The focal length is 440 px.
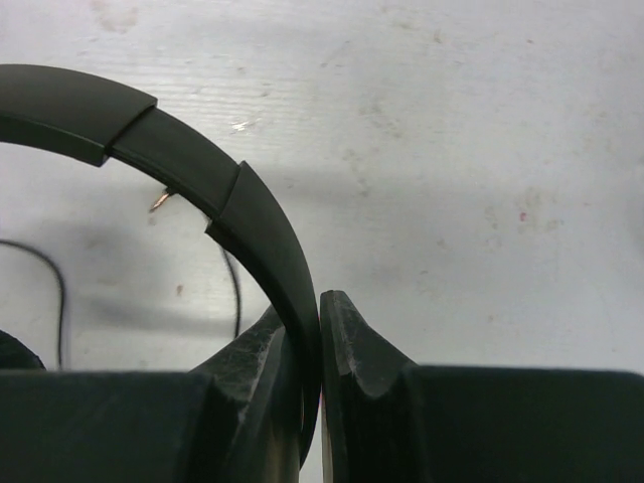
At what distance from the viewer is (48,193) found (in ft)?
0.793

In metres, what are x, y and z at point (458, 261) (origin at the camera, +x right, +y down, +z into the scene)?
(0.084, 0.012, 0.269)

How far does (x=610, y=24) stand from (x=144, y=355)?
33.7 centimetres

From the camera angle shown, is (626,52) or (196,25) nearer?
(196,25)

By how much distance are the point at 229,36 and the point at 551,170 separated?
0.203m

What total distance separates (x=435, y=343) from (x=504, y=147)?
12.8 cm

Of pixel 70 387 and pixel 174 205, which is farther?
pixel 174 205

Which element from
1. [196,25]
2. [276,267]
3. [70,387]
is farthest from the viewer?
[196,25]

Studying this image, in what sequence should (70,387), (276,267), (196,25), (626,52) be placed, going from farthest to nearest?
(626,52) > (196,25) > (276,267) > (70,387)

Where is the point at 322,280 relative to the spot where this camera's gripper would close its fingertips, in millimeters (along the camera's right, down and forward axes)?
(4, 5, 115)

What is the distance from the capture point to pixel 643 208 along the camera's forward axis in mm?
273

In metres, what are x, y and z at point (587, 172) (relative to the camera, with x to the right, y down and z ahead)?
(0.162, -0.042, 0.266)

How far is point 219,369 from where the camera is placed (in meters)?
0.077

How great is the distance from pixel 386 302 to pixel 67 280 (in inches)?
7.44

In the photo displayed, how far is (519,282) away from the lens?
0.275 metres

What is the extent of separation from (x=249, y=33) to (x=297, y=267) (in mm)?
180

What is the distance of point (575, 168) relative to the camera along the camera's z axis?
26.5cm

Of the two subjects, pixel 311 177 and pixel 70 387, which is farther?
pixel 311 177

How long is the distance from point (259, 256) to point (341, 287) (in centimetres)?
18.1

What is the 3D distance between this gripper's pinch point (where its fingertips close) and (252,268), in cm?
6.3

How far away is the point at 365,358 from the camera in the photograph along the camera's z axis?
0.084 meters

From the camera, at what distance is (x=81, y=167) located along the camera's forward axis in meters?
0.241

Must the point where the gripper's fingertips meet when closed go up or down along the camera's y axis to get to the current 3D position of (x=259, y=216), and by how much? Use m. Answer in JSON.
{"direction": "up", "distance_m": 0.023}

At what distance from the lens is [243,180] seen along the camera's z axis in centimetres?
9.5

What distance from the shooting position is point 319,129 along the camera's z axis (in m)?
0.248

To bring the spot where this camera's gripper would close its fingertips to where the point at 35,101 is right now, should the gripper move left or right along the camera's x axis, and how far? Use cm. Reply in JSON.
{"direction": "left", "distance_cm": 4.7}

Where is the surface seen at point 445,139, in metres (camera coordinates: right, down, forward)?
(0.072, -0.060, 0.255)
